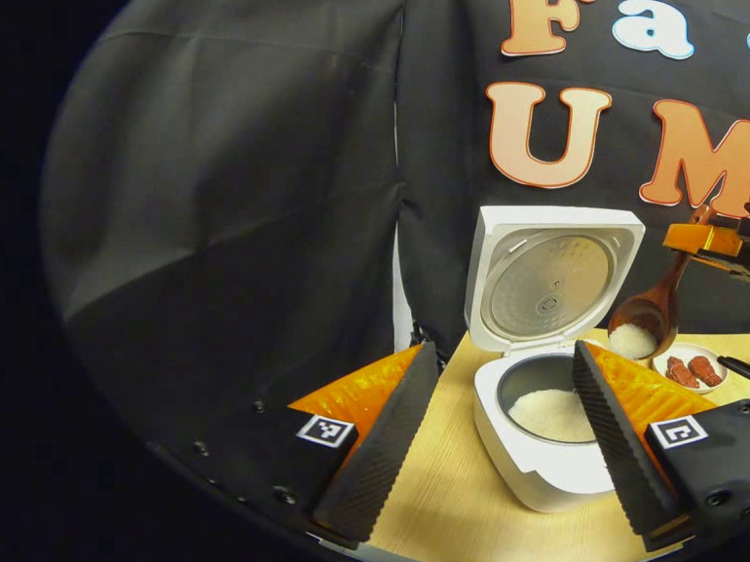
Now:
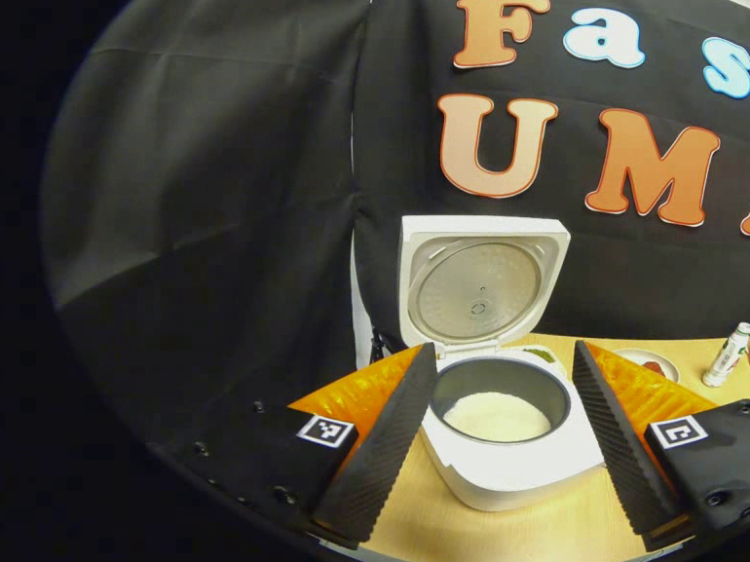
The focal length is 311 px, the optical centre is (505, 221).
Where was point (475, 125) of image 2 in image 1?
[527, 114]
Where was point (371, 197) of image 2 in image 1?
[416, 187]
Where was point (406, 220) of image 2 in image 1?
[485, 211]
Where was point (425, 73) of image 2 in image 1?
[470, 61]
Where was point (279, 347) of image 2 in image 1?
[318, 344]
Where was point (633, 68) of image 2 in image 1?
[683, 60]
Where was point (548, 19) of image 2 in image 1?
[595, 9]
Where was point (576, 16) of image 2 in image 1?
[622, 6]
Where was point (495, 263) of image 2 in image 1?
[572, 256]
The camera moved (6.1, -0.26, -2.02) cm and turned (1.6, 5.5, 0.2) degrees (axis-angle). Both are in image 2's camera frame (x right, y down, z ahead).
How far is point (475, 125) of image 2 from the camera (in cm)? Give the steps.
Same point in image 1: (527, 114)
Lens distortion: too large to triangulate
Depth by eye ≈ 79.8 cm
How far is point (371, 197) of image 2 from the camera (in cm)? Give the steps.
Same point in image 1: (416, 187)
Lens distortion: too large to triangulate
Depth by eye ≈ 88.9 cm
